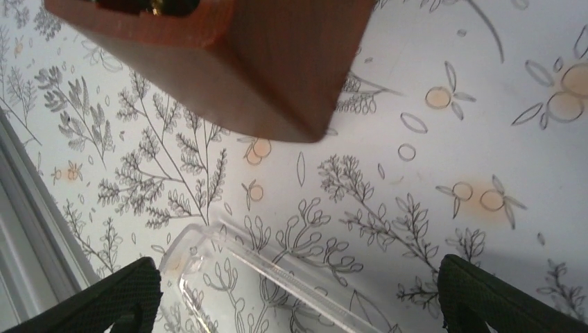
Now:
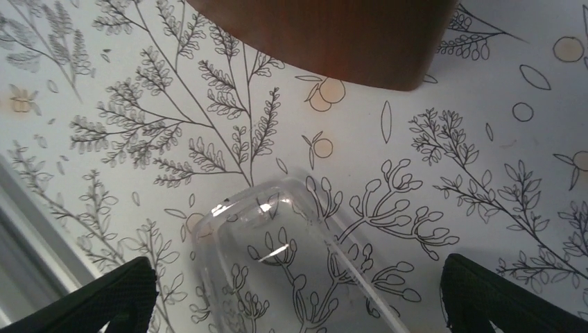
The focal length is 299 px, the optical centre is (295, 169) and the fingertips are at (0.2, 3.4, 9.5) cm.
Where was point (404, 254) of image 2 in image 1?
[319, 280]
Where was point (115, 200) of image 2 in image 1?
[121, 240]
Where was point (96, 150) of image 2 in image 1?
[112, 203]
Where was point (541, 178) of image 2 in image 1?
[428, 209]
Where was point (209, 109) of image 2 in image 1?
[182, 168]
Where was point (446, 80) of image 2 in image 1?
[344, 131]
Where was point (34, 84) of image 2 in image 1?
[81, 159]
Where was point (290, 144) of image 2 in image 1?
[233, 191]
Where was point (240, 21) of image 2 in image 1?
[201, 106]
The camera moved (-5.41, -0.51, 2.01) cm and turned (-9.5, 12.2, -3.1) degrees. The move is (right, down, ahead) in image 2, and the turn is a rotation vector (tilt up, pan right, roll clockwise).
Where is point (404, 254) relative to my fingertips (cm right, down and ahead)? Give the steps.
Match in image 1: (319, 280)
Lens distortion: small
With the camera's turn undone = (319, 280) rotated by (9.5, -12.2, 3.1) degrees = (251, 226)
Parallax in x = 251 - 404 = -153 px
Pixels from centre = 251 - 295 = -44 px
Depth = (focal length × move right - pixels from centre × move ahead) / parallax = (299 × (-5.41) - (-44) × 2.01) / (-153) = (-1617.59 - (-88.44)) / (-153) = -1529.15 / (-153) = 10.0 cm
Right of the camera = (x - centre x) × depth / focal length = (404 - 295) × 10.0 / 299 = 3.6 cm
Down from the camera = (y - centre y) × depth / focal length = (254 - 169) × 10.0 / 299 = 2.8 cm
Offset = (right, down, depth) - fingertips = (3.6, 2.8, 10.0) - (0.2, 3.4, 9.5) = (3.4, -0.6, 0.5) cm
Between the fingers? maybe
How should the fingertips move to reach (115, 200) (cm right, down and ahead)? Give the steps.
Match in image 1: (121, 240)
Lens distortion: small
With the camera's turn undone = (121, 240) rotated by (9.5, -12.2, 3.1) degrees = (25, 184)
Parallax in x = 25 - 115 = -90 px
Pixels from centre = 25 - 295 = -270 px
Depth = (focal length × move right - pixels from centre × move ahead) / parallax = (299 × (-5.41) - (-270) × 2.01) / (-90) = (-1617.59 - (-542.7)) / (-90) = -1074.89 / (-90) = 11.9 cm
Right of the camera = (x - centre x) × depth / focal length = (115 - 295) × 11.9 / 299 = -7.2 cm
Down from the camera = (y - centre y) × depth / focal length = (200 - 169) × 11.9 / 299 = 1.2 cm
Offset = (right, down, depth) - fingertips = (-7.2, 1.2, 11.9) - (0.2, 3.4, 9.5) = (-7.4, -2.2, 2.4) cm
Between the fingers? no
